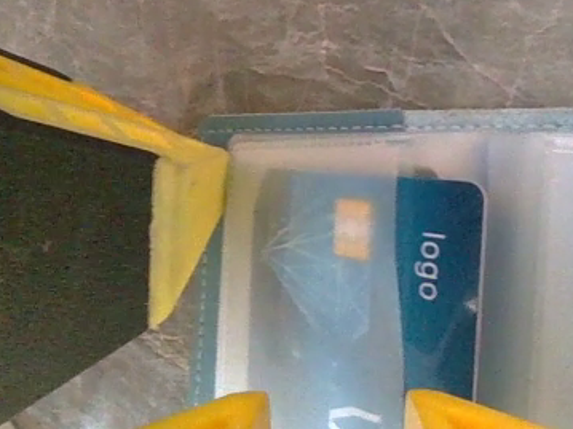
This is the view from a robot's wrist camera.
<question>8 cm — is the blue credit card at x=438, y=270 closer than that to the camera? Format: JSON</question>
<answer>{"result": false}</answer>
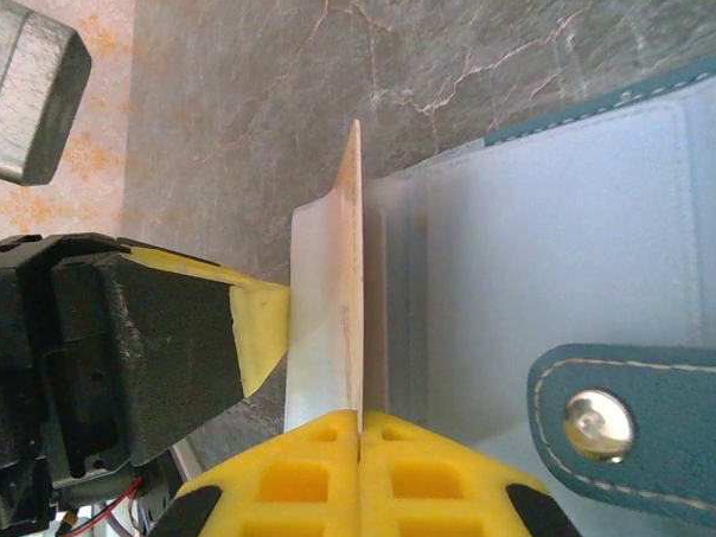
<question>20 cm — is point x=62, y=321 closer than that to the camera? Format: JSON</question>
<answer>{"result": true}</answer>
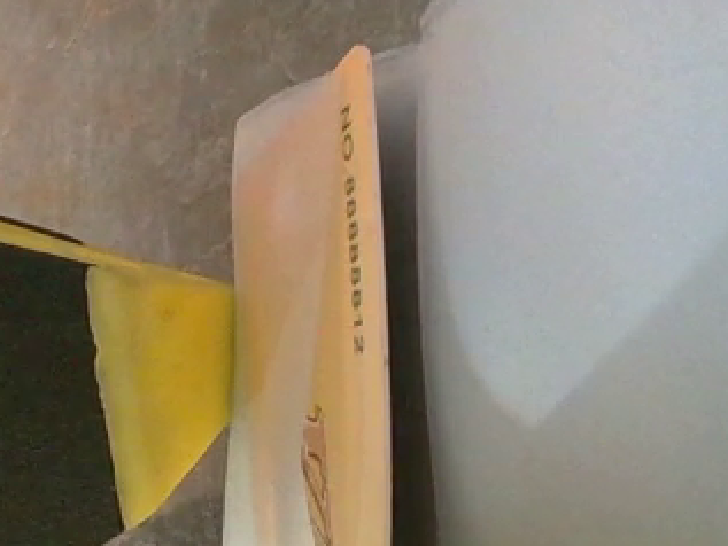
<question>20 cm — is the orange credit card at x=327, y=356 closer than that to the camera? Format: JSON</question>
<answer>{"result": true}</answer>
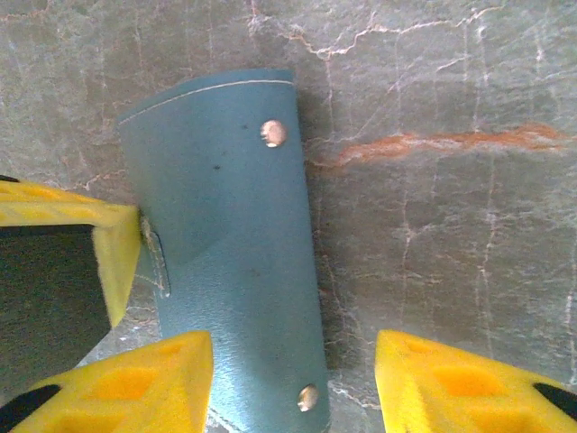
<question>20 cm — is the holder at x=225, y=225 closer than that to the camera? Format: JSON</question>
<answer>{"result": true}</answer>
